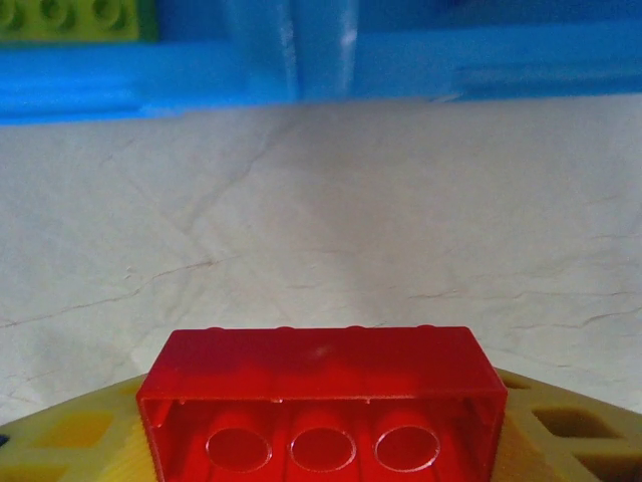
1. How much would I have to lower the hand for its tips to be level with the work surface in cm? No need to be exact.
8 cm.
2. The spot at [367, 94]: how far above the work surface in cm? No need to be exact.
5 cm.
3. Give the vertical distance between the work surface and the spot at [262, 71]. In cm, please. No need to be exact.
6 cm.
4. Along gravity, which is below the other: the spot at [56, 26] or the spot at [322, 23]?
The spot at [56, 26].
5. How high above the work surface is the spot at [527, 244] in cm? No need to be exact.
0 cm.
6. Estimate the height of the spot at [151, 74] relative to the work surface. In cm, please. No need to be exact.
6 cm.
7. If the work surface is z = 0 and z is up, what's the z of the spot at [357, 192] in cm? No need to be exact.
0 cm.
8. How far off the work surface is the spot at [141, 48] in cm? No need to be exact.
6 cm.
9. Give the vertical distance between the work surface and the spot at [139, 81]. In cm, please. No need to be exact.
6 cm.
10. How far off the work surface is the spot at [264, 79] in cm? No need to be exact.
6 cm.
